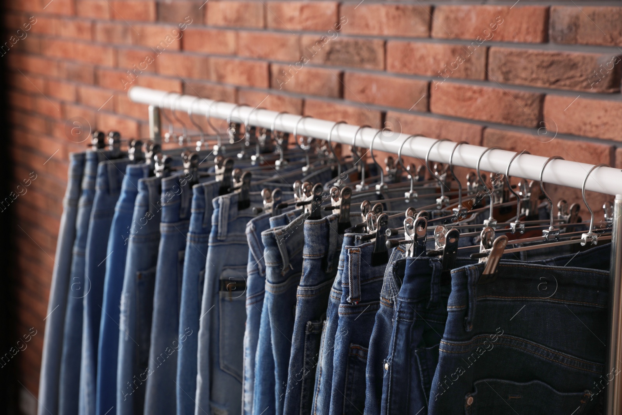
Is the belt loop at pixel 471,295 nearer to the camera than the back pocket at pixel 232,322, or the other way round? Use a full sentence.
Comparing the back pocket at pixel 232,322 and the belt loop at pixel 471,295, the smaller distance from the camera belongs to the belt loop.

Work out how far the hanger at pixel 503,239 is from the belt loop at pixel 471,295. Give it in mm. Use a full sentence.
Taking depth into account, the hanger at pixel 503,239 and the belt loop at pixel 471,295 are 64 mm apart.

Checking: how far is the point at 319,17 from my camera right now in mm? Use a full sentence.
The camera sees the point at 319,17 at a depth of 1522 mm.

What's the camera depth reading for the hanger at pixel 503,239 in mm? Use a full sentence.
The picture puts the hanger at pixel 503,239 at a depth of 870 mm.

How much distance lies between the point at 239,284 and the point at 92,158, point to point in mm? Use a full sentence.
Between the point at 239,284 and the point at 92,158, the distance is 358 mm.

Determine the distance from the denim waistband at pixel 528,286 to the back pocket at pixel 232,322. Give it in mm. Use a full sentence.
From the denim waistband at pixel 528,286 to the back pocket at pixel 232,322 it is 412 mm.

